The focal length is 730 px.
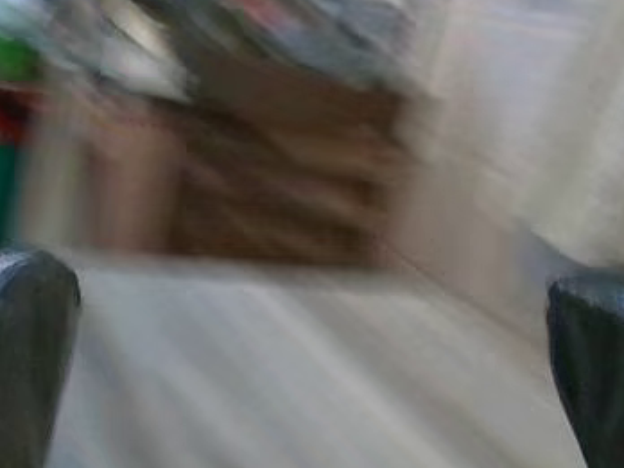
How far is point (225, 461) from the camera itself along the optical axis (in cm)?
29.1

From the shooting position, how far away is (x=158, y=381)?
33.6cm

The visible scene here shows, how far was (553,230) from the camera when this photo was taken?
0.889 meters

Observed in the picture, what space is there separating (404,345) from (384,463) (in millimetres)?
143

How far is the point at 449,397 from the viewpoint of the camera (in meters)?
0.406

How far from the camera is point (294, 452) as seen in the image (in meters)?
0.311

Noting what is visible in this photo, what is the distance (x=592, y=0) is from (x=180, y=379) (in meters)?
0.753

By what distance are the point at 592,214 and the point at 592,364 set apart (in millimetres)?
818

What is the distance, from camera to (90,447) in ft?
0.901

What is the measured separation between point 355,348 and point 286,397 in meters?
0.090

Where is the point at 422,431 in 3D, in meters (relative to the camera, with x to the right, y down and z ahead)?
(0.054, 0.098, 0.362)

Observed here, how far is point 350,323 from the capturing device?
0.469m

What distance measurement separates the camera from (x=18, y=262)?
0.085 meters

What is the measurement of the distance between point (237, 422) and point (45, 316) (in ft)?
0.812

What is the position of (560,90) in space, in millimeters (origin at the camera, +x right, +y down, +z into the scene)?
(297, -172, 912)

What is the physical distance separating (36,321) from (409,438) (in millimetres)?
294

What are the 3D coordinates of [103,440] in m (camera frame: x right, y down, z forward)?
(-0.084, 0.083, 0.280)

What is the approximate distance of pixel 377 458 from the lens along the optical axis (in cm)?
32.7
